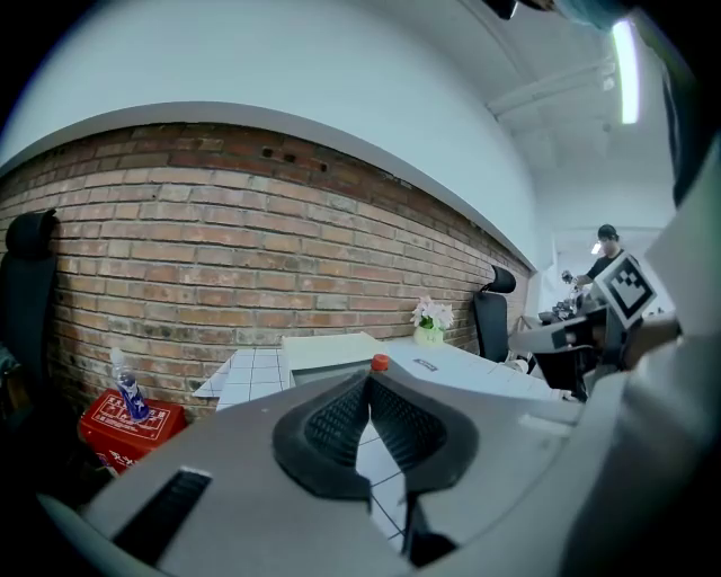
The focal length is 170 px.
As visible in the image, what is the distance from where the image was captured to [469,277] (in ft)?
3.231

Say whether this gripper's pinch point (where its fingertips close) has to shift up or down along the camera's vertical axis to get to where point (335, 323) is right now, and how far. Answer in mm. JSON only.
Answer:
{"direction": "down", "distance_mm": 73}

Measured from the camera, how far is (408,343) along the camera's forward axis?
0.685 meters

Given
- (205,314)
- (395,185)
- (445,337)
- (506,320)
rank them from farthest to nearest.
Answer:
1. (506,320)
2. (445,337)
3. (395,185)
4. (205,314)

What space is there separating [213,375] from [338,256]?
0.575 meters

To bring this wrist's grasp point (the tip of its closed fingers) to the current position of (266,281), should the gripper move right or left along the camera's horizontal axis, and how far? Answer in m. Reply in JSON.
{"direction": "left", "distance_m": 0.293}

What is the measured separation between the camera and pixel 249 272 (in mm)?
447

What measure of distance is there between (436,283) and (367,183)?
573 millimetres

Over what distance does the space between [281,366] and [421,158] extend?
834 millimetres

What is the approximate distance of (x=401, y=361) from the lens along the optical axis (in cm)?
51.8

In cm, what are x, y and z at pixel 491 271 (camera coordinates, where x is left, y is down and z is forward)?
(-104.3, -13.9, 116.5)

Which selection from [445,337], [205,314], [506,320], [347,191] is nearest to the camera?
[205,314]

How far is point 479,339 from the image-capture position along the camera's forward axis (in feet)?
2.885

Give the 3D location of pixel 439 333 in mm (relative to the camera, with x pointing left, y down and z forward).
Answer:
(-326, 186, 658)

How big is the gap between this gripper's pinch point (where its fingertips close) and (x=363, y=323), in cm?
54.0

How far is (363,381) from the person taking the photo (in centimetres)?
9.7

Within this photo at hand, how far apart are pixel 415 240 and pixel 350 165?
0.414 meters

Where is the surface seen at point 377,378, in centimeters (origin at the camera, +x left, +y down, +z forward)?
(-1.0, 5.5, 9.7)

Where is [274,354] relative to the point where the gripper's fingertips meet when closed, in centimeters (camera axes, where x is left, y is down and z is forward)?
(26.9, 14.5, 35.0)

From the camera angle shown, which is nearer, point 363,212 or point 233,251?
point 233,251

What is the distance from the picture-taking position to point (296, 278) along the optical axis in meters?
0.515

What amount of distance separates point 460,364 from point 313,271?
58.2 cm

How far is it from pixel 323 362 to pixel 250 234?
16.19 inches

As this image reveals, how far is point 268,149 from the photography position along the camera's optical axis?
0.420 metres

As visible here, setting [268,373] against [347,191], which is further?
[347,191]

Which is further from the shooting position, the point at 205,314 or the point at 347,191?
the point at 347,191

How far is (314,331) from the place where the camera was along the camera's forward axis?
557 millimetres
